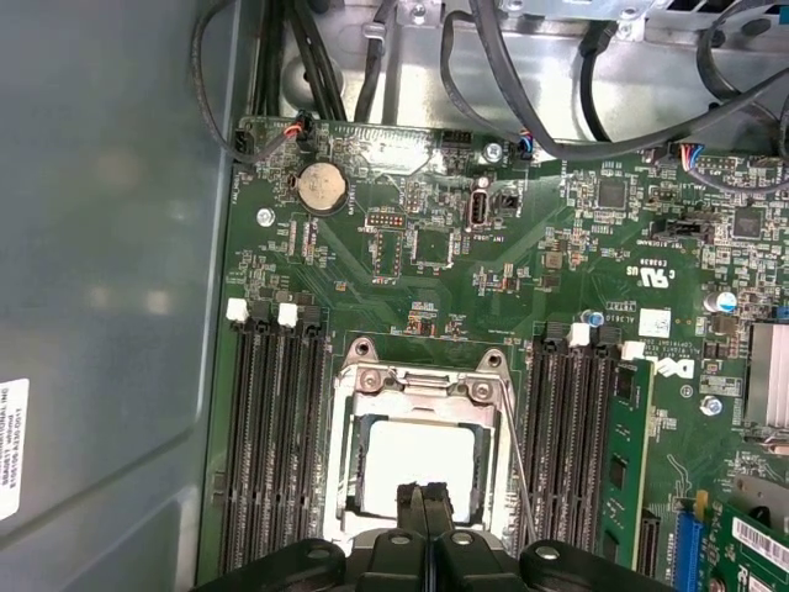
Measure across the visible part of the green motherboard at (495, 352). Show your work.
Actual size: about 22.5 cm
Opposite edges: (216, 351), (748, 354)
Apparent size = sqrt((748 - 216)^2 + (354 - 351)^2) = 532 px
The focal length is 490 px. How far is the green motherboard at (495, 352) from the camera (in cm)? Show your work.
Distance from the camera = focal length * actual size / apparent size = 490 * 22.5 / 532 = 20.7 cm
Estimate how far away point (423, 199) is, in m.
0.208
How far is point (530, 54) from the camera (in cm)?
22.2
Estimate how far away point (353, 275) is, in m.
0.209
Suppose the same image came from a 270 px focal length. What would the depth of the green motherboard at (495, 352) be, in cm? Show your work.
Distance from the camera = focal length * actual size / apparent size = 270 * 22.5 / 532 = 11.4 cm
